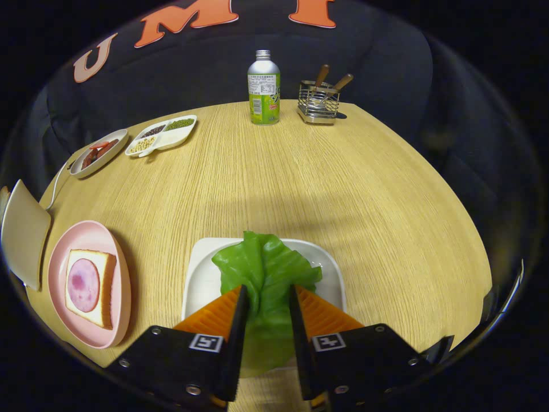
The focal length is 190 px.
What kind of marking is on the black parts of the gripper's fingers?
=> Black-and-white square tags
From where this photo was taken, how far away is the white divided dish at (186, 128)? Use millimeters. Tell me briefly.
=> The camera is 337 mm from the white divided dish at (186, 128).
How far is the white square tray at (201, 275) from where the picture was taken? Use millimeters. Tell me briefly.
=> The camera is 154 mm from the white square tray at (201, 275).
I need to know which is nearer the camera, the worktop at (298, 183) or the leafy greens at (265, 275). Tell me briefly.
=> That's the leafy greens.
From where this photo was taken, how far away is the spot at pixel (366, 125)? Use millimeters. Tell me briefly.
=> About 366 mm from the camera.
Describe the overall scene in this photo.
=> A wide-angle view shows a pale wooden table set with food, including a slice of bread topped with a round pink slice on a pink plate, and several dishes. In the foreground, a two-fingered gripper with orange pads is at a green lettuce leaf over a white tray. A bottle and a wire caddy stand at the far side, in front of a dark backdrop with orange letters.
